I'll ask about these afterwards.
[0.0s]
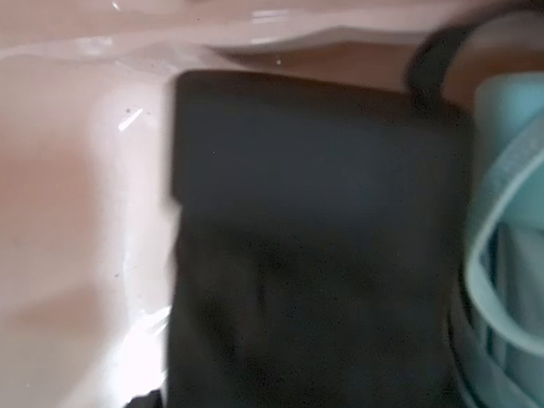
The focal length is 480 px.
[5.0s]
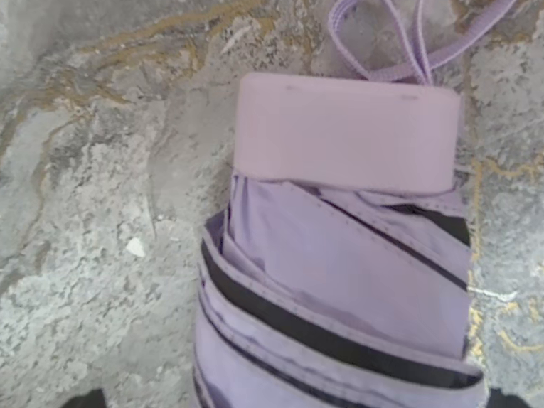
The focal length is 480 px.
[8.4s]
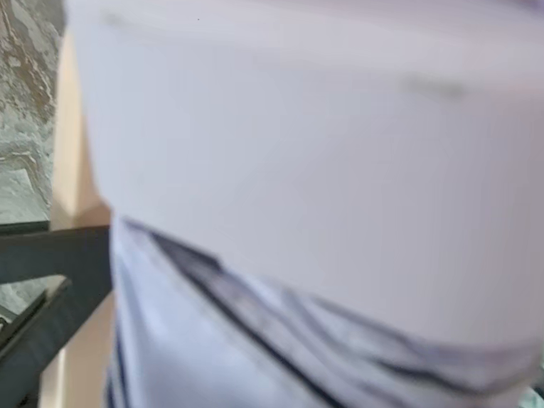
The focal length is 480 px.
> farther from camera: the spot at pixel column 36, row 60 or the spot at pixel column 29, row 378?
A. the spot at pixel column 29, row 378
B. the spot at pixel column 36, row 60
B
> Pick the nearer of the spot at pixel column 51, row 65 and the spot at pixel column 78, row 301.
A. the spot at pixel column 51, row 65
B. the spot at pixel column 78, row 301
B
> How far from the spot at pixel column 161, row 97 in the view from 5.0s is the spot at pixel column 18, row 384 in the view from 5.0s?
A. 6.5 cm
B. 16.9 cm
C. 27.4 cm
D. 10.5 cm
D
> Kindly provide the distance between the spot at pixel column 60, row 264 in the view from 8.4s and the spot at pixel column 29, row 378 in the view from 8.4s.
3.0 cm
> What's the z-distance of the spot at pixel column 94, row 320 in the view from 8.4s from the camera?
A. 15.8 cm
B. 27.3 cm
A
